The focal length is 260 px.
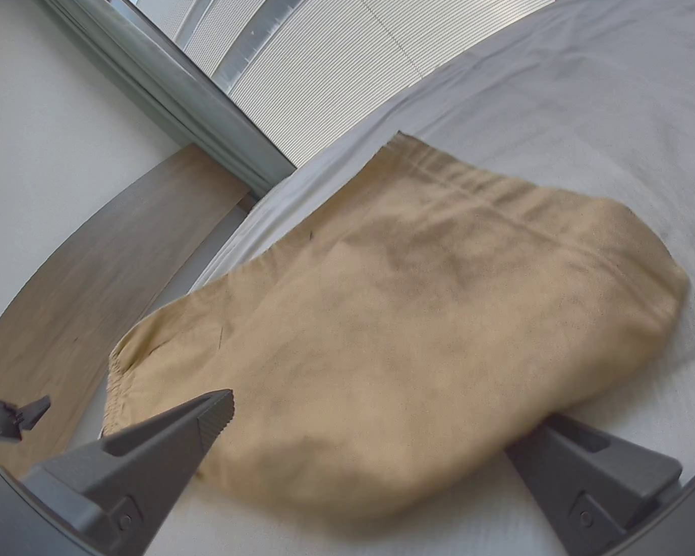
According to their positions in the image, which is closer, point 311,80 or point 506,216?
point 506,216

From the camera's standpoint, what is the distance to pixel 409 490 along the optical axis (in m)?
0.06

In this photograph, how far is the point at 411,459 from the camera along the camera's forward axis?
67 millimetres

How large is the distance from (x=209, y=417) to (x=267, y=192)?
4.249ft

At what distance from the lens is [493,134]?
6.54 inches

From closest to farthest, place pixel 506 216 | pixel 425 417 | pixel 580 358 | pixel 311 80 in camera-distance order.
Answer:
pixel 580 358 → pixel 425 417 → pixel 506 216 → pixel 311 80

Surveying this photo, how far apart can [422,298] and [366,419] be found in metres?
0.05

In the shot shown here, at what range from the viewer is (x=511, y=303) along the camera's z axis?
0.07 metres

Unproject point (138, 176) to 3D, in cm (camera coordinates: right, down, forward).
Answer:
(-93.7, -43.6, 92.9)

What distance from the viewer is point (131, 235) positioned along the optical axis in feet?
2.62

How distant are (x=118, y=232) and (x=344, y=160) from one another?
2.933 ft

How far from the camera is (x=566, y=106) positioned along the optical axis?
0.395ft

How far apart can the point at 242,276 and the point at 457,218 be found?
0.24m

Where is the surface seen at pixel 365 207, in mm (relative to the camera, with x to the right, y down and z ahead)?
(16, -60, 218)

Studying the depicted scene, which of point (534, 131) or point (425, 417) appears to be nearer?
point (425, 417)

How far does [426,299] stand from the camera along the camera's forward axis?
0.10 m

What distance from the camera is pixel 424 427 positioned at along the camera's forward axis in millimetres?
71

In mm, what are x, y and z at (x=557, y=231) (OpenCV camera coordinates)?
(73, -15, 75)

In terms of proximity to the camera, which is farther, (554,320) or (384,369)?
(384,369)

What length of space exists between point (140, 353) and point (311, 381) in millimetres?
313

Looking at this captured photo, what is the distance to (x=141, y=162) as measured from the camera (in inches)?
37.44

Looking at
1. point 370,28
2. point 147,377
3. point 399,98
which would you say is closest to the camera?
point 147,377

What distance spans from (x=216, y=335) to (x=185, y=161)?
1.18m
